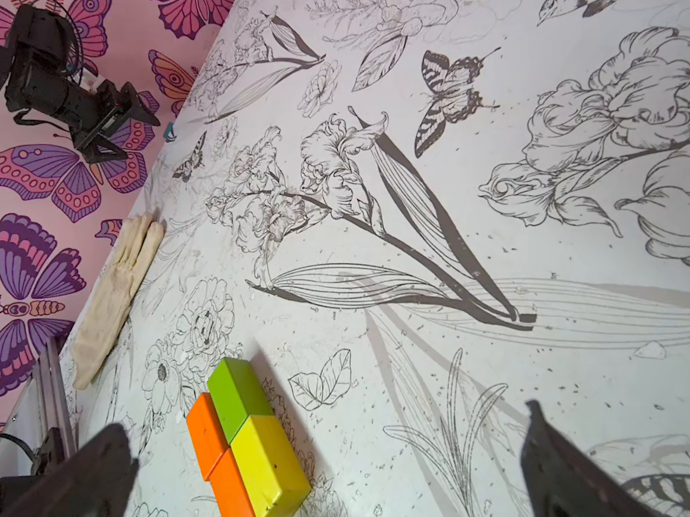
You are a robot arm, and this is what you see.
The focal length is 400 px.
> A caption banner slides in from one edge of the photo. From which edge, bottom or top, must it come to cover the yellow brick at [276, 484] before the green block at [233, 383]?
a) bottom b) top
a)
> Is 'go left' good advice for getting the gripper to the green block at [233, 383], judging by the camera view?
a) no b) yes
b)
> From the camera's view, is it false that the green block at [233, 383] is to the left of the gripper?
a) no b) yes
a)
